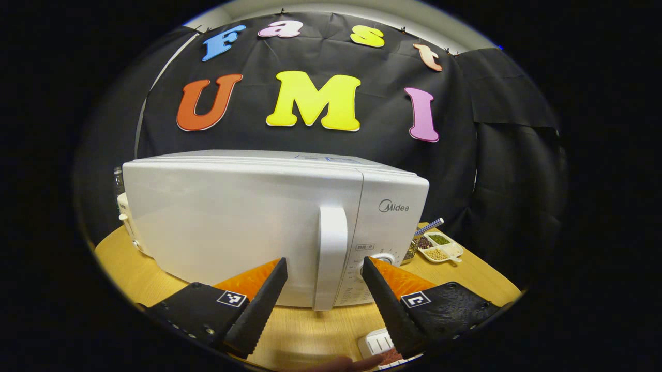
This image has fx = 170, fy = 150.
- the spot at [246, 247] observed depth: 135 mm.
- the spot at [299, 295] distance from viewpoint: 161 mm.
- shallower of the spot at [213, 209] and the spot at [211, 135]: The spot at [213, 209].
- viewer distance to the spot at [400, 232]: 147 mm.
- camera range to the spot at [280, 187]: 124 mm.
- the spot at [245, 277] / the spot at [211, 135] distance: 598 mm.
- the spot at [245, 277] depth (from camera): 98 mm.
